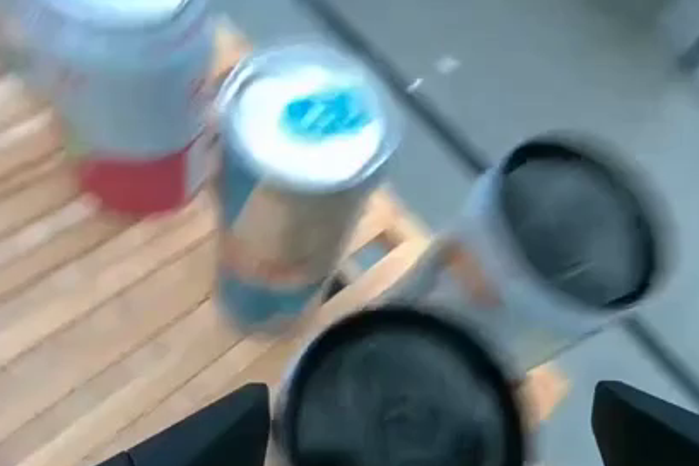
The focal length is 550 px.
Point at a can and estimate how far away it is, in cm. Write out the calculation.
Position in the image: (308, 133)
Edges: (220, 188), (375, 186)
Span in the image = sqrt((375 - 220)^2 + (188 - 186)^2) = 155 px
Actual span ≈ 4.9 cm
Depth = focal length * actual span / span in the image = 550 * 4.9 / 155 = 17.4 cm
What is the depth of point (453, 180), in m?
1.666
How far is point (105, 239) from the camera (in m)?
0.266
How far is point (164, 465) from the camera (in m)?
0.070
